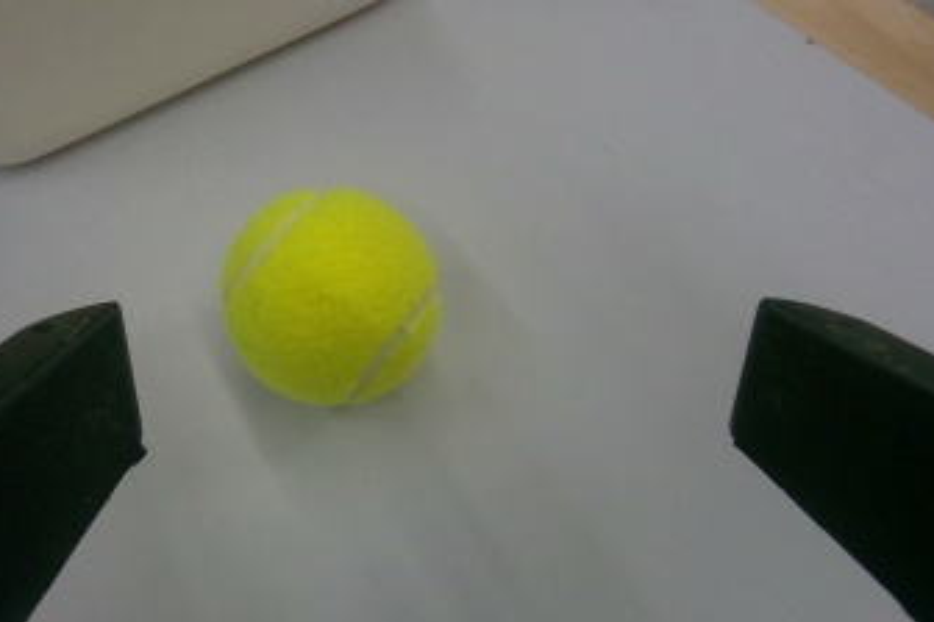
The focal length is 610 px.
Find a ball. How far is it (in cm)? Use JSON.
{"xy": [329, 281], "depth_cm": 15.8}
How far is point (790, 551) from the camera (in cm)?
18.0
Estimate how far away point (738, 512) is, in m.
0.186
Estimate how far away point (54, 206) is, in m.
0.249
